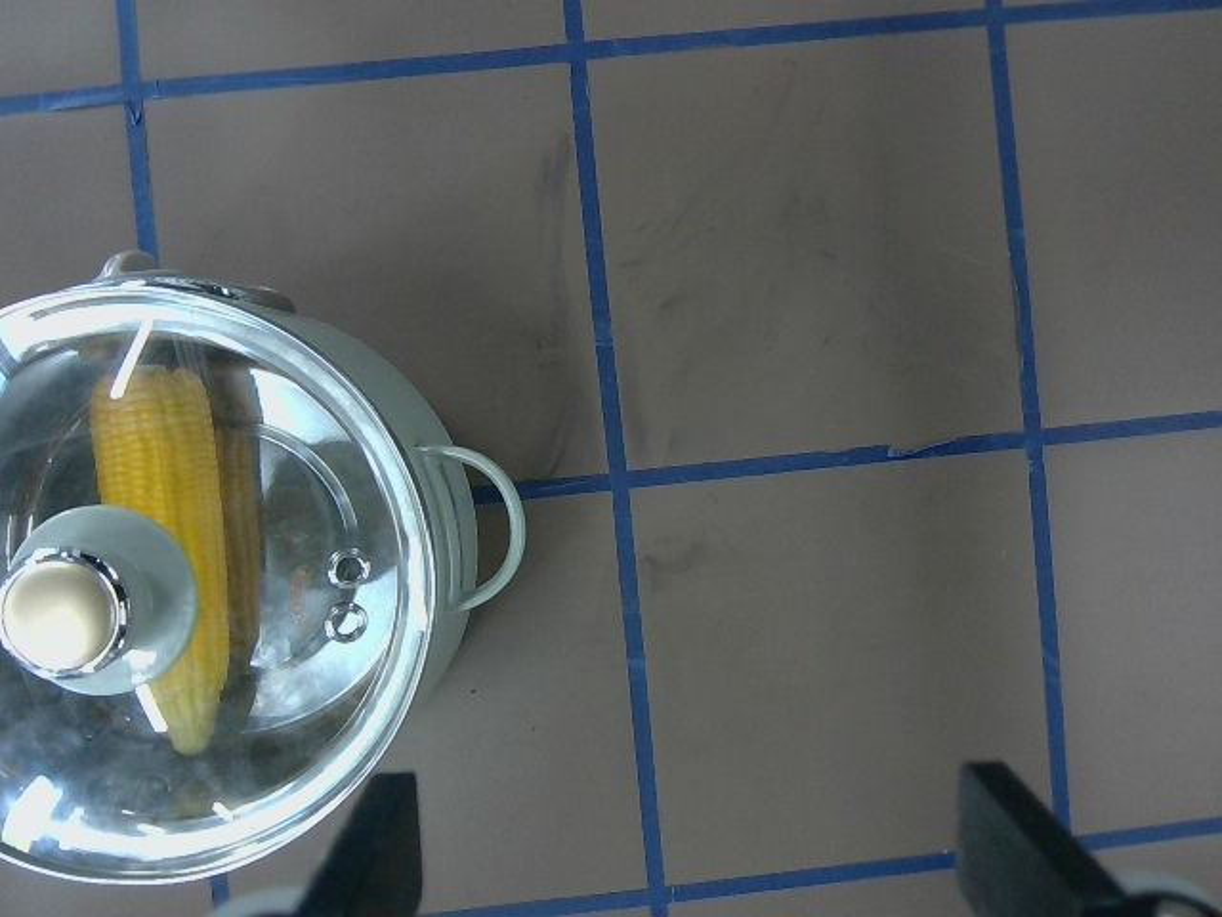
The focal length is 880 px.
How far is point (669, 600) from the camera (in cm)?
50.8
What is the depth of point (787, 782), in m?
0.514
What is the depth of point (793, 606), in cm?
51.1
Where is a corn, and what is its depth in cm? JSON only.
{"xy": [163, 495], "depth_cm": 39.8}
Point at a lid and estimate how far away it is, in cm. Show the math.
Position in the image: (325, 765)
Endpoints: (217, 300), (217, 872)
Size in the image = 872 - 300 = 572 px
Real size ~ 24.1 cm
Depth = focal length * real size / size in the image = 880 * 24.1 / 572 = 37.1 cm
